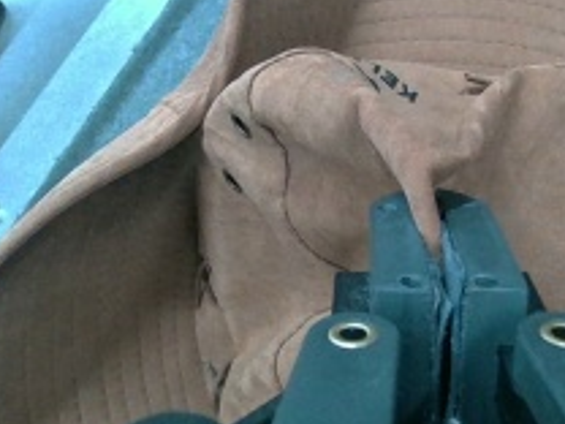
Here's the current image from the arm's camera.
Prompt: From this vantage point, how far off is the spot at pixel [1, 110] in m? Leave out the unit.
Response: 1.65

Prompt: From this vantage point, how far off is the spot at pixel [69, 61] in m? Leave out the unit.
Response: 1.61

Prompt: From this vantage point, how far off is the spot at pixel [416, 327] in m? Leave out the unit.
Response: 0.08

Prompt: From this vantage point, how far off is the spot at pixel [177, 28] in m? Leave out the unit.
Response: 1.51

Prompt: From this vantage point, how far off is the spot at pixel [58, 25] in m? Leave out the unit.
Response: 1.68

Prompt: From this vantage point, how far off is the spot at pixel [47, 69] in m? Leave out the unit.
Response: 1.64

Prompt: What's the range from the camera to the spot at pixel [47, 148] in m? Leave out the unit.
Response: 1.52

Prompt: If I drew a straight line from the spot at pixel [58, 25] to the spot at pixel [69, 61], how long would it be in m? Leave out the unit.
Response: 0.14

